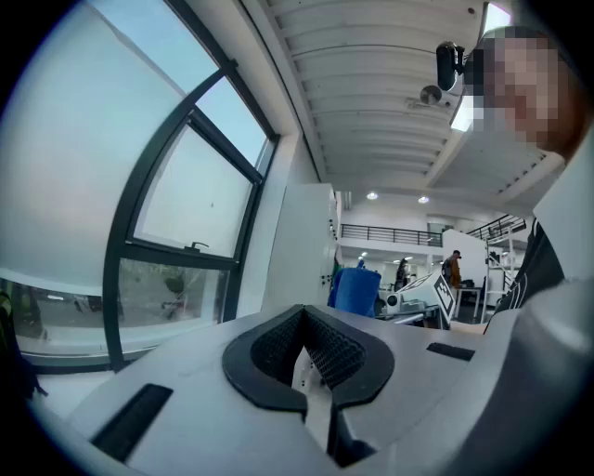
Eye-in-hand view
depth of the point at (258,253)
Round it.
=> 121 cm
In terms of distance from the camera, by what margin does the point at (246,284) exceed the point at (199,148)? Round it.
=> 42 cm
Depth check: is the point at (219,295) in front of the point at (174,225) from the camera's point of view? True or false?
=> false
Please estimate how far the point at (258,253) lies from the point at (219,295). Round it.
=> 57 cm
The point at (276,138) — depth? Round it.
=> 149 cm
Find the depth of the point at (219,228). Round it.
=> 103 cm
